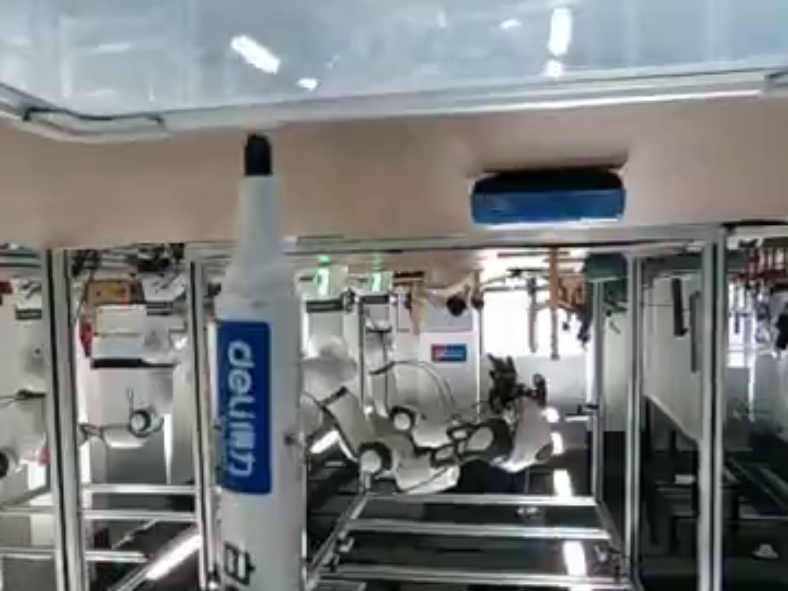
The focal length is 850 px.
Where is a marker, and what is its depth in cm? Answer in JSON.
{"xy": [257, 305], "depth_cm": 13.3}
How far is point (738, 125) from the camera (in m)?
0.411
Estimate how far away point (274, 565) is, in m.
0.133
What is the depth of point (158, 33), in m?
0.223
